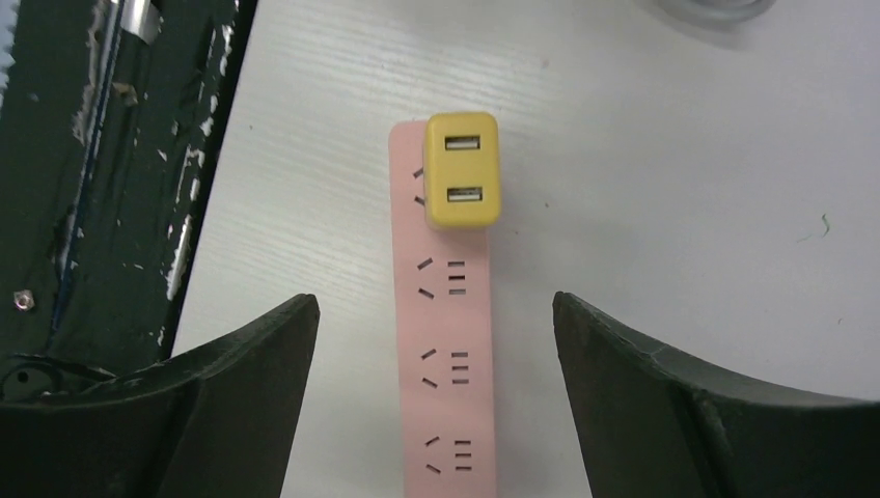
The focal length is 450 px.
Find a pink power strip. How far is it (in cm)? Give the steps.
Position in the image: (441, 258)
Opposite edges: (397, 312), (490, 307)
Apparent size = sqrt((490 - 397)**2 + (312 - 307)**2) = 93 px
True size ~ 4.3 cm
Depth = focal length * true size / apparent size = 450 * 4.3 / 93 = 20.8 cm
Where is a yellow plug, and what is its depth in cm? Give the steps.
Position in the image: (463, 161)
Opposite edges: (459, 113), (464, 227)
Apparent size = sqrt((464 - 459)**2 + (227 - 113)**2) = 114 px
True size ~ 4.0 cm
Depth = focal length * true size / apparent size = 450 * 4.0 / 114 = 15.8 cm
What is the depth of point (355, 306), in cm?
23.7
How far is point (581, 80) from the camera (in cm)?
22.2
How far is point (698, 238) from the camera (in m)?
0.224
